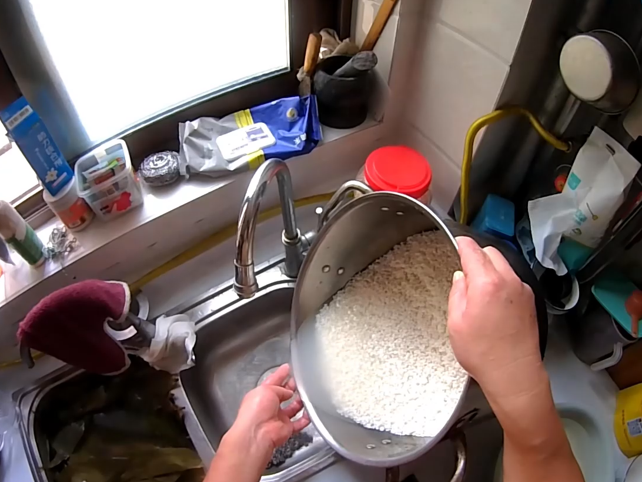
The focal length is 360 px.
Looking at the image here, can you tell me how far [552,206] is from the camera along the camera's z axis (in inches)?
19.84

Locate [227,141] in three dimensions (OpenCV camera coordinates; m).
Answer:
(-0.164, -0.178, 0.612)

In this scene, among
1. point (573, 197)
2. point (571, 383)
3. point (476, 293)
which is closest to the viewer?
point (476, 293)

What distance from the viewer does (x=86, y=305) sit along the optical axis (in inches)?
15.01

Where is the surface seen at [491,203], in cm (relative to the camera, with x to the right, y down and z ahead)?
(32.3, -7.4, 63.0)

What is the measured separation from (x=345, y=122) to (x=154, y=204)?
0.390 meters

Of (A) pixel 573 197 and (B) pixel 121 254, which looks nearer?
(A) pixel 573 197

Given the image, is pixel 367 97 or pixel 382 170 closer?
pixel 382 170

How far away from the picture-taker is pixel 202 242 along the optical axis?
67.2 centimetres

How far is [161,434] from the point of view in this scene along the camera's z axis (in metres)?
0.557

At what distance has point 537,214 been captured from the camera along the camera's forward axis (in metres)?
0.529

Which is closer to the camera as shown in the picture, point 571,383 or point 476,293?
point 476,293

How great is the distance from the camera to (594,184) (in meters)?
0.439

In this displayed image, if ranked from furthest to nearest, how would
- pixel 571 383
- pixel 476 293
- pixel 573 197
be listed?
pixel 571 383
pixel 573 197
pixel 476 293

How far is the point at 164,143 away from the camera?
1.935 ft

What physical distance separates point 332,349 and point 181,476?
0.358 meters

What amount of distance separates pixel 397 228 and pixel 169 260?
416 mm

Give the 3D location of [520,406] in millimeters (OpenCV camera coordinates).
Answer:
(143, 116, 211)

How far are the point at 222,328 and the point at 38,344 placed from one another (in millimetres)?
378

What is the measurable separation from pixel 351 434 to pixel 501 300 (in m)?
0.301

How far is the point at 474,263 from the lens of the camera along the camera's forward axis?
0.260m

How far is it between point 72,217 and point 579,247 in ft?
2.853

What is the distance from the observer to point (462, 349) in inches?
9.64
